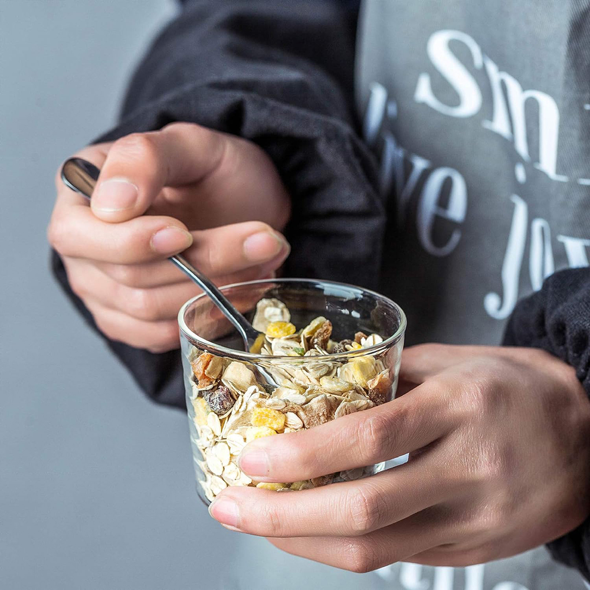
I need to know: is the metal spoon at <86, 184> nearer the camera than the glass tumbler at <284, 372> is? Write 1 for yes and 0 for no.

0

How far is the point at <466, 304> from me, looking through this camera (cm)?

Roughly 59.9 centimeters from the viewpoint.

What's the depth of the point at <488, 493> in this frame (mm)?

About 406 millimeters.

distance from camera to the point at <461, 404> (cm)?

39.0 centimeters, roughly.

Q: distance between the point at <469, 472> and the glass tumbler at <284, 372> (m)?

About 0.089 meters apart.

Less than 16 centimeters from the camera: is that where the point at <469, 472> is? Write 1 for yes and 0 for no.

0

